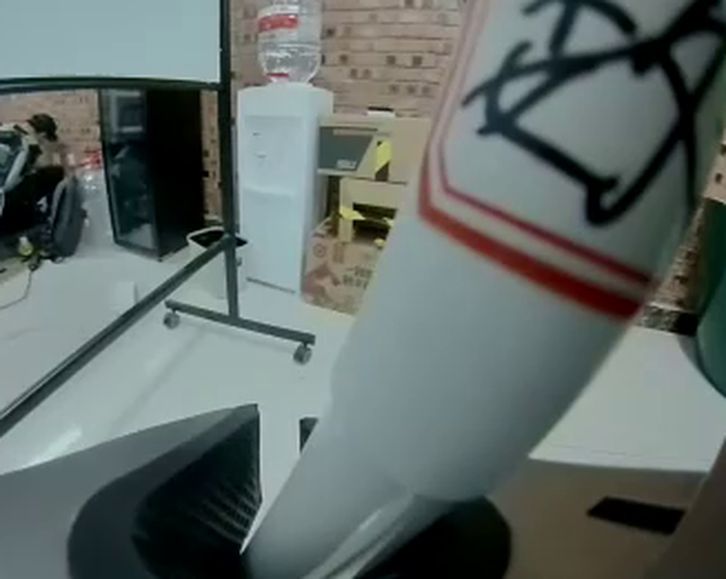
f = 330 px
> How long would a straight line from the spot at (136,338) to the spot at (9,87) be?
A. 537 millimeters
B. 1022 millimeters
B.
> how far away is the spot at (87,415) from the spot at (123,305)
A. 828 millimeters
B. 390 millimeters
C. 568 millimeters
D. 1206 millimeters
C.
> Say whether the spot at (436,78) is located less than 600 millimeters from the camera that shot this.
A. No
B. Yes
A.
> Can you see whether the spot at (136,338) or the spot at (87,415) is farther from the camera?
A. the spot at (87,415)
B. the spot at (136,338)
B.
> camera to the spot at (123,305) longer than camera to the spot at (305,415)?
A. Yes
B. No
A.
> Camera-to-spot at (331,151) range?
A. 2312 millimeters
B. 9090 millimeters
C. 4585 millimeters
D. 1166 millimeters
D.
